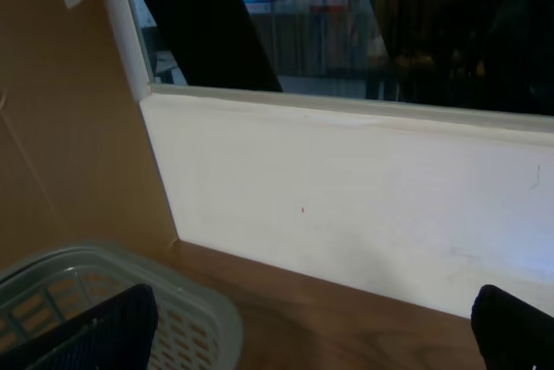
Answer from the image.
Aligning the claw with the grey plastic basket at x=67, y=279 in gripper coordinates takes 30.0 centimeters left and 20.8 centimeters down.
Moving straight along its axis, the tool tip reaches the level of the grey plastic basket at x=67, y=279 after 24.1 centimeters.
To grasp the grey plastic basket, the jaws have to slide left.
